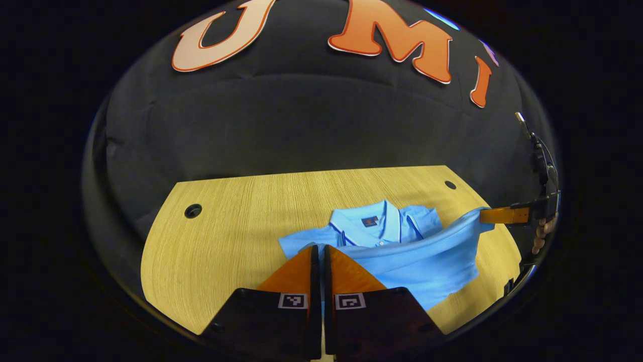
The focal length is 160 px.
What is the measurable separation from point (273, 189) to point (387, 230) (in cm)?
30.7

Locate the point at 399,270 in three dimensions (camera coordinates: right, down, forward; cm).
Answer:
(12.5, 15.6, 20.0)

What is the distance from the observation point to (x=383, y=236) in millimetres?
301

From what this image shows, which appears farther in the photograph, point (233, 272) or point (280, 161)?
point (280, 161)

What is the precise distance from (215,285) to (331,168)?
18.09 inches

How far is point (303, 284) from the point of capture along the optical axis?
7.9cm

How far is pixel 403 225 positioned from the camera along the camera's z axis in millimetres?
325

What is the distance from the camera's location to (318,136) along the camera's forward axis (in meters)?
0.39

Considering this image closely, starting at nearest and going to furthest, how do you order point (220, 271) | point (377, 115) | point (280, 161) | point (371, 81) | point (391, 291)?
1. point (391, 291)
2. point (220, 271)
3. point (371, 81)
4. point (377, 115)
5. point (280, 161)

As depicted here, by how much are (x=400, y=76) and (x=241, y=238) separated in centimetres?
55.7

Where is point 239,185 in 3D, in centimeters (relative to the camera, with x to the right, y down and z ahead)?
(-23.5, 0.4, 42.5)

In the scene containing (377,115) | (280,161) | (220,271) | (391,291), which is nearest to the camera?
(391,291)

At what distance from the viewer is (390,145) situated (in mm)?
450

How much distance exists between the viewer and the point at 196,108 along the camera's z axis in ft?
0.85

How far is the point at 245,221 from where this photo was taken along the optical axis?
0.32 metres

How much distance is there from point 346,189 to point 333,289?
372mm

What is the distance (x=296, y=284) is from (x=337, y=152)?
0.41 meters

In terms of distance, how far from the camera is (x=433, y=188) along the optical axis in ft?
1.52

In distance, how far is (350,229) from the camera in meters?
0.32

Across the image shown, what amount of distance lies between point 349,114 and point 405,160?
29.8cm

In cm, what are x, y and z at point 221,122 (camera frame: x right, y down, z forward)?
(-24.4, -17.1, 31.1)

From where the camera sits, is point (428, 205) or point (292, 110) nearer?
point (292, 110)

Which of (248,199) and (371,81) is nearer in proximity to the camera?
(371,81)
